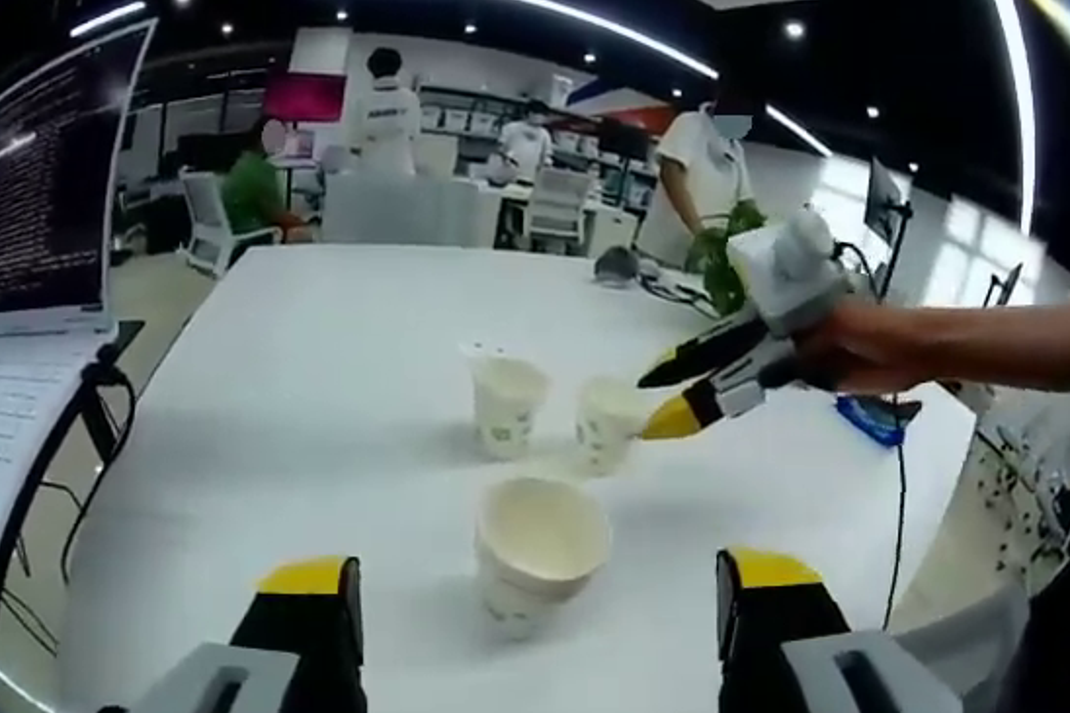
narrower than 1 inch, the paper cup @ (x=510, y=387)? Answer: nope
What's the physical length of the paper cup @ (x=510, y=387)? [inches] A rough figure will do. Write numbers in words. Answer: four inches
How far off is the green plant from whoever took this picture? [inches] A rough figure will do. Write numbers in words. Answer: thirty-three inches
